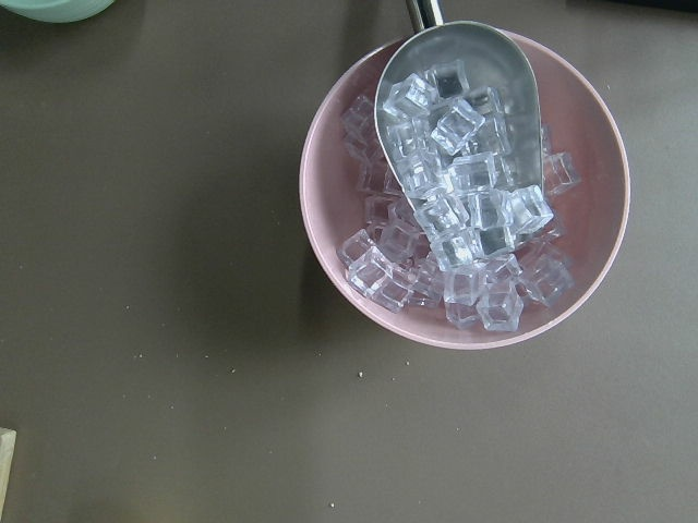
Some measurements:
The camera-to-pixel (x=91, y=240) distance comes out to 40.0 centimetres.
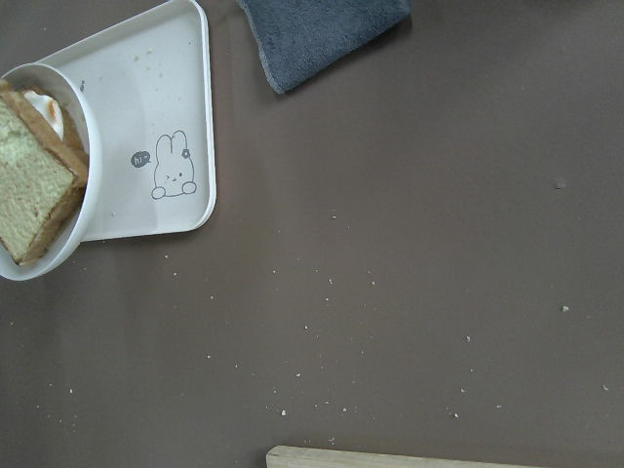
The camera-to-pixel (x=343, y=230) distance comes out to 35.2 centimetres.
